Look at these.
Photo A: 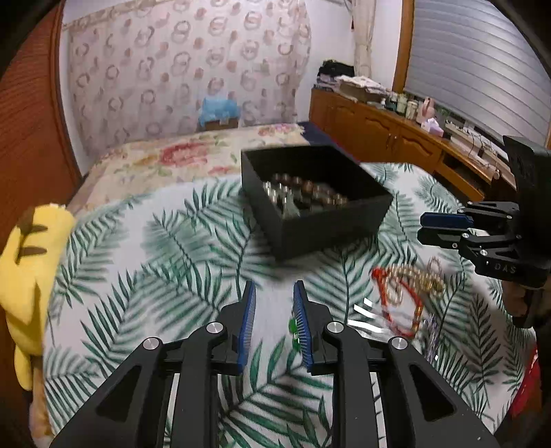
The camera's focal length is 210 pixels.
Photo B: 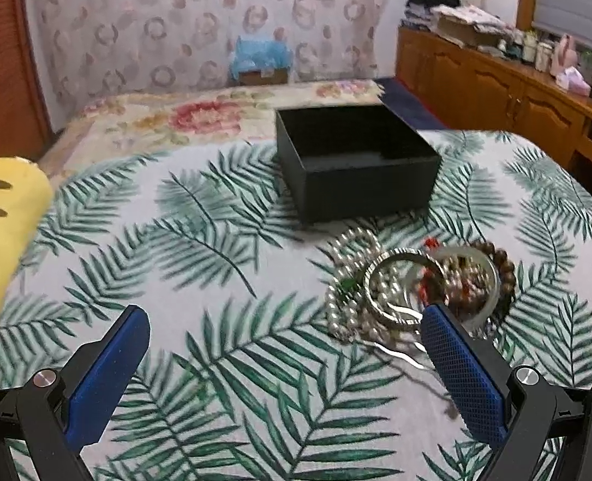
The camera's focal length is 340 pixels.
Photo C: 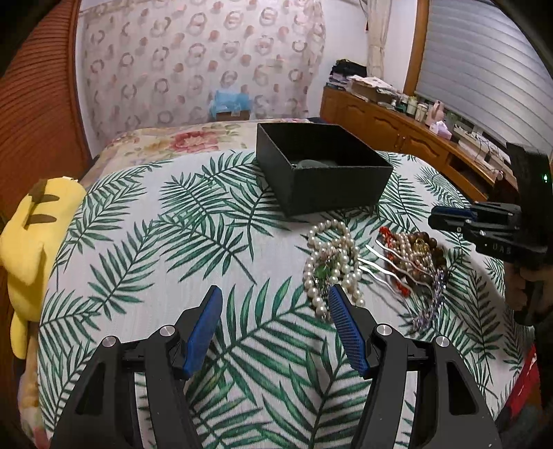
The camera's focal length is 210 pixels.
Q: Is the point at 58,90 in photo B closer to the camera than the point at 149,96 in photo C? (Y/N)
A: N
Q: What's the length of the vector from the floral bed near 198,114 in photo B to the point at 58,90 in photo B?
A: 137.9cm
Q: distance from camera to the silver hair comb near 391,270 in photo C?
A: 17.9cm
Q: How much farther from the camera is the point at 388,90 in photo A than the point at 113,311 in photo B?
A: 110.9cm
